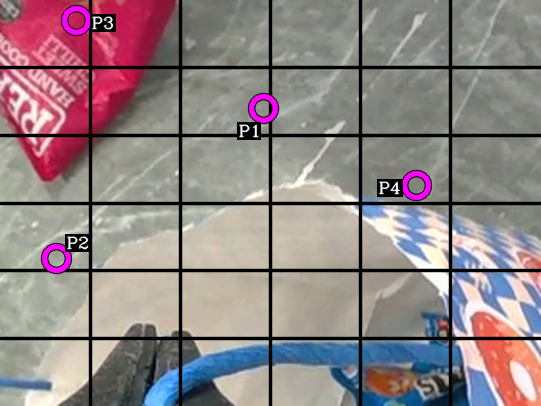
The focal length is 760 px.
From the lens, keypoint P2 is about 65 cm away.
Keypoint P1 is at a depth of 66 cm.
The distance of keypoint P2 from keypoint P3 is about 22 cm.
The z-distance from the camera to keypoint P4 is 59 cm.
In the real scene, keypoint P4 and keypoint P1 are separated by 15 cm, point to point.
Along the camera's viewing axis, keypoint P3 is 68 cm out.
